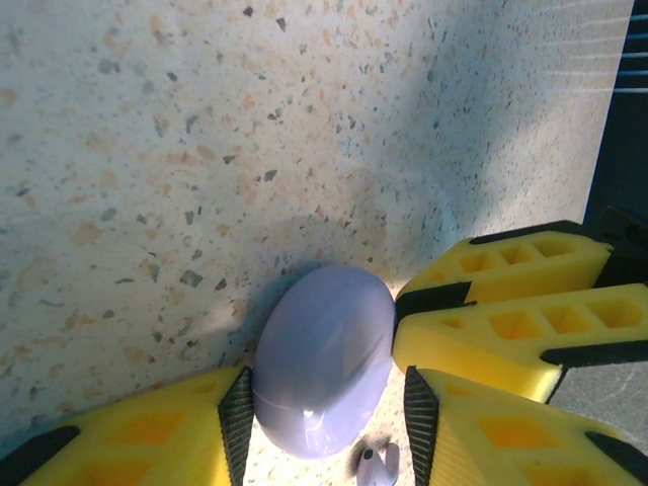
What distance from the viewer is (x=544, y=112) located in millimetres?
239

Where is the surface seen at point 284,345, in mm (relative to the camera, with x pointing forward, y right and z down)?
(84, -9, 22)

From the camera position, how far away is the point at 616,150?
477 mm

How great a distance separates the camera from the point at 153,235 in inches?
2.81

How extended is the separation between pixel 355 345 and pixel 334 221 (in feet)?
0.114

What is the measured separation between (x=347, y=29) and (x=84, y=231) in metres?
0.075

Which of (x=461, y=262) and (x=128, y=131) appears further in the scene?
(x=461, y=262)

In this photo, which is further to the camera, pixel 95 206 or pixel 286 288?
pixel 286 288

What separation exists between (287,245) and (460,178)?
3.95 inches

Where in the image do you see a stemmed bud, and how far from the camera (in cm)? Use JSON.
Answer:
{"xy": [380, 466], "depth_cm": 15.5}

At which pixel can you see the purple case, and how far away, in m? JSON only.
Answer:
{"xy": [322, 365], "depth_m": 0.085}

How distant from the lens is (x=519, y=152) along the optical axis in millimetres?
220

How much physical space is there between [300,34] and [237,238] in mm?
46

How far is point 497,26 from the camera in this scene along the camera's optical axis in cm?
16.0

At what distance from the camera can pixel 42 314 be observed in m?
0.061

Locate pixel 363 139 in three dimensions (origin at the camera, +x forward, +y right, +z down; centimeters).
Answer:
(11.1, 1.1, -2.9)

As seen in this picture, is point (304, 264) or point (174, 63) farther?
point (304, 264)

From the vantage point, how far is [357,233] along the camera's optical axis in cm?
12.0

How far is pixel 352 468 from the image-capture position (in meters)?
0.157
